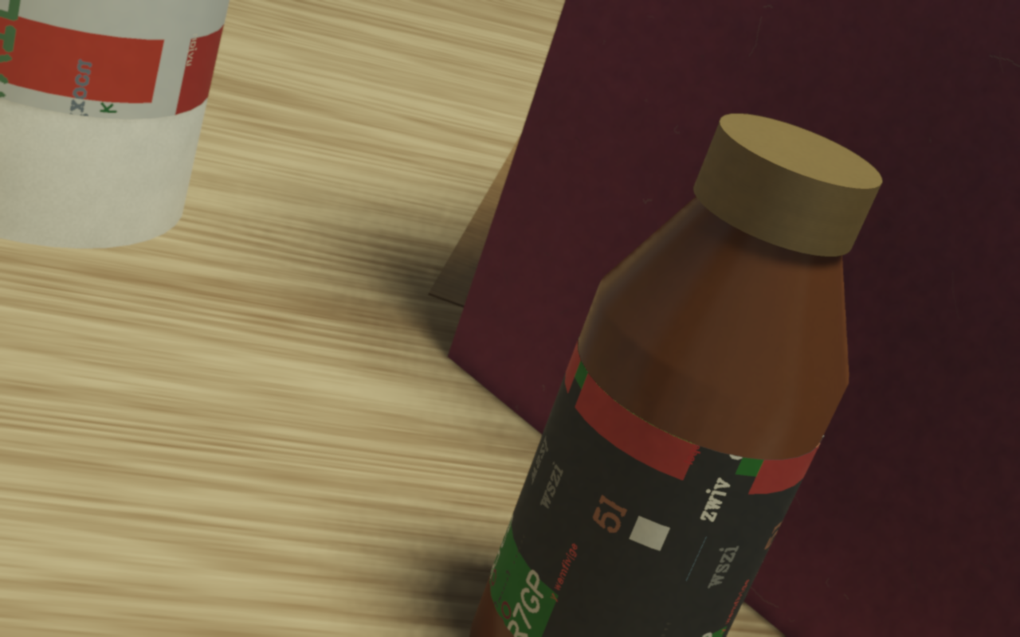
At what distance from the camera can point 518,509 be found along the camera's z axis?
0.269m

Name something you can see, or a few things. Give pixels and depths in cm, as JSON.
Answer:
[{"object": "bottle", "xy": [690, 401], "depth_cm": 23.2}]

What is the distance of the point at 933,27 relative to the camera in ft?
0.906

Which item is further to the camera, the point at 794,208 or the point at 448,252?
the point at 448,252

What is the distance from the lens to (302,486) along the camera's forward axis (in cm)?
31.3

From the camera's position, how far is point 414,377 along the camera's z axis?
1.228 ft

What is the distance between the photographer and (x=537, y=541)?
10.17 inches

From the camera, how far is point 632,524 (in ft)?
0.800

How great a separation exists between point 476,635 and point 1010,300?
0.419 feet

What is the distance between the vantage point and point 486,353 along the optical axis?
378mm

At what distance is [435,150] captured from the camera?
53.9 centimetres

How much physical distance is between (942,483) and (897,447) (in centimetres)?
1.2

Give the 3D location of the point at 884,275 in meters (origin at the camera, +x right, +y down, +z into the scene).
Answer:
(0.080, -0.009, 0.290)

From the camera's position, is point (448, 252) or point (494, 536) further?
point (448, 252)

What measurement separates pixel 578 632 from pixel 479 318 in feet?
0.452

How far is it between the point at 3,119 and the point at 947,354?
24.4 centimetres

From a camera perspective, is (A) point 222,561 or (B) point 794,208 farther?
(A) point 222,561

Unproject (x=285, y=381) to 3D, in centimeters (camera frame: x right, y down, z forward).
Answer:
(-5.8, 1.6, 35.2)
